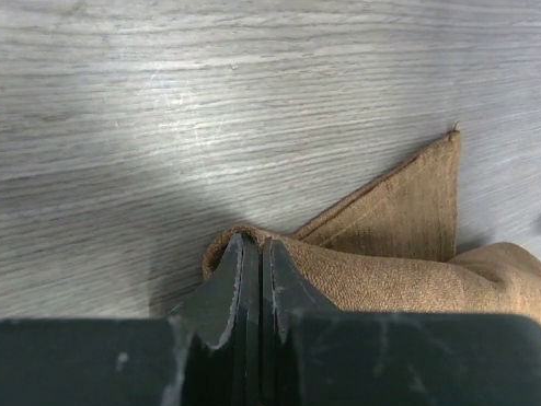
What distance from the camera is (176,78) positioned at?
0.413 feet

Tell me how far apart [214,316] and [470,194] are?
23.0 centimetres

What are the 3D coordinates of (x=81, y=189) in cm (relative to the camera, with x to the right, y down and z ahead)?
(-5.3, -0.4, 12.0)

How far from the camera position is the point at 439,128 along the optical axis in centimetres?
21.9

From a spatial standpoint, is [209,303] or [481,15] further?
[481,15]

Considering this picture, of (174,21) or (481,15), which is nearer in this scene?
(174,21)

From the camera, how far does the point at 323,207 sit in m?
0.185

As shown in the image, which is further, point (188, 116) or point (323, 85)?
point (323, 85)

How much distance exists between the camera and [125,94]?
118 millimetres

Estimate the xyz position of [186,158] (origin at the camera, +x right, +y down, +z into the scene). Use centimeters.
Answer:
(-2.7, -1.4, 13.7)

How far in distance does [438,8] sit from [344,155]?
0.080m

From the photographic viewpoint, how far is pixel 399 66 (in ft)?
0.604

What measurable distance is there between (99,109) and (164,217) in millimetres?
40

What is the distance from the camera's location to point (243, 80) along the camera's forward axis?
14.0 cm

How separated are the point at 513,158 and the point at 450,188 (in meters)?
0.081

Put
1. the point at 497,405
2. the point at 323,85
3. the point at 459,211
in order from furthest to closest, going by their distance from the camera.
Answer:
the point at 459,211, the point at 323,85, the point at 497,405

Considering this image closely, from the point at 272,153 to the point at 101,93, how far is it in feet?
0.210

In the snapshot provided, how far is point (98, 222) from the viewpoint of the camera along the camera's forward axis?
12.6 centimetres

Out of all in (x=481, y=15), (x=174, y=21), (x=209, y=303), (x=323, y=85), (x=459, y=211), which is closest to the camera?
(x=209, y=303)

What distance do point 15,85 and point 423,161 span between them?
6.97 inches

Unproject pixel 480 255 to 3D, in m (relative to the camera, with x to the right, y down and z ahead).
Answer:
(0.123, 0.031, 0.251)

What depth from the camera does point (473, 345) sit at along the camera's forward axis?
1.30 inches

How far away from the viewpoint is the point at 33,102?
0.106 metres
